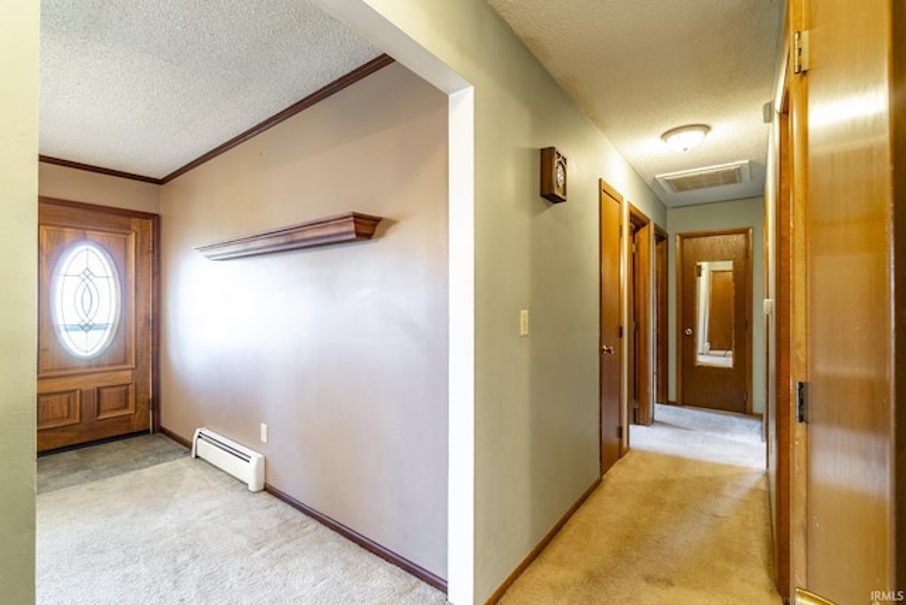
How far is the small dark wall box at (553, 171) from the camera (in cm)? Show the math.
Endpoints: (553, 146), (553, 203)
Physical size ≈ 29.1 cm
Apparent size = 203 - 146 = 57 px
Focal length ≈ 400 px
Depth = focal length × physical size / apparent size = 400 × 29.1 / 57 = 204.2 cm
